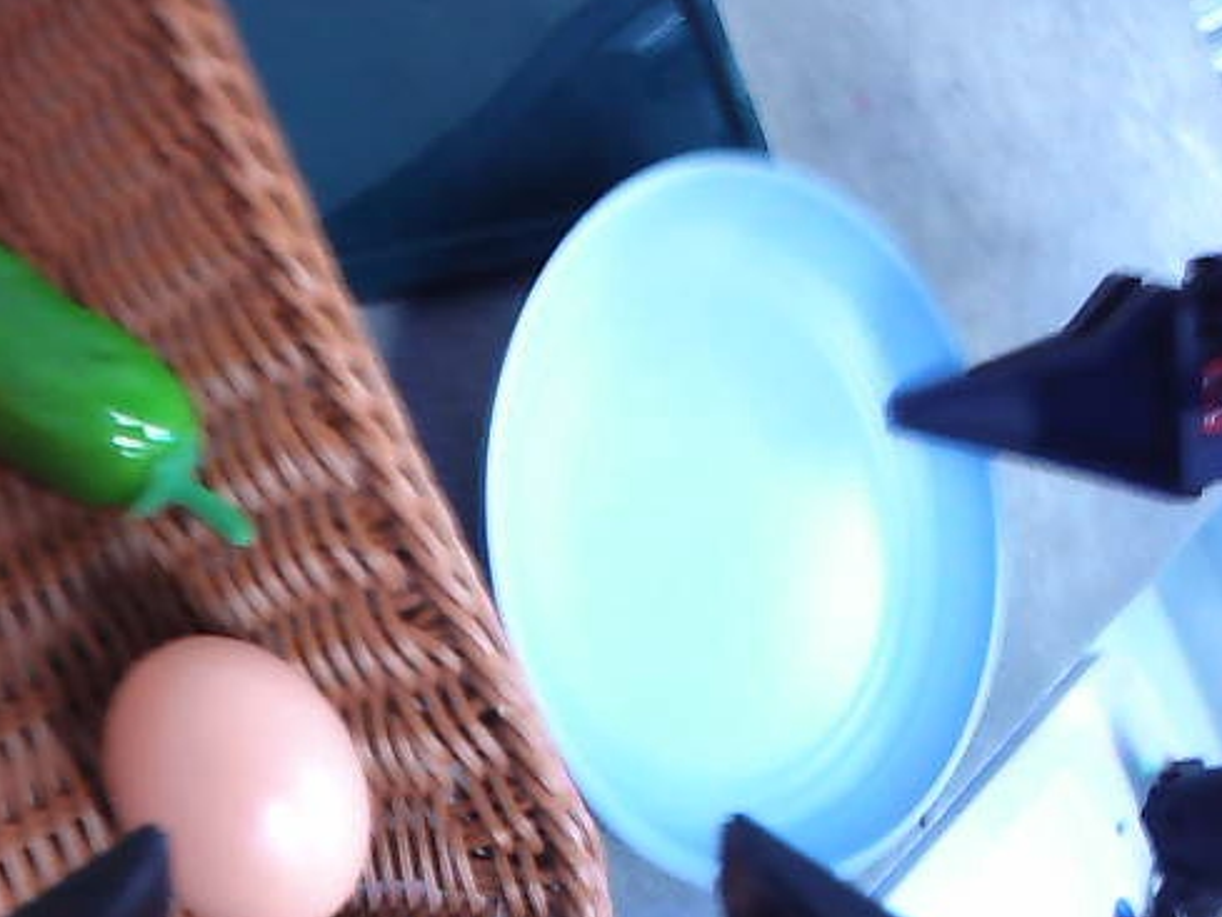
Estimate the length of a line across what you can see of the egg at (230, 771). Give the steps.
Physical size ≈ 6.0 cm
Opposite edges: (145, 657), (337, 913)
Size in pixels = sqrt((337 - 145)^2 + (913 - 657)^2) = 320 px
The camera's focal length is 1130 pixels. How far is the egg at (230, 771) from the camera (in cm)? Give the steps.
Depth = focal length * physical size / size in pixels = 1130 * 6.0 / 320 = 21.2 cm
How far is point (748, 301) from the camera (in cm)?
37.3
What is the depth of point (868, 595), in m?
0.390
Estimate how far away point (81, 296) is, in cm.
23.6
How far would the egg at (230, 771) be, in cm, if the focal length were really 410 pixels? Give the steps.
Depth = focal length * physical size / size in pixels = 410 * 6.0 / 320 = 7.7 cm
